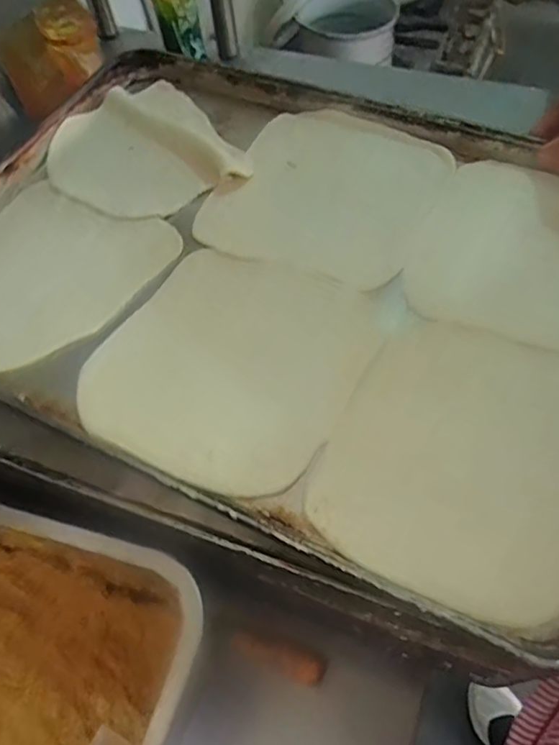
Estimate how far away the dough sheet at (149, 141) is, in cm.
55.1
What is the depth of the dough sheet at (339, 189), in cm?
51.9
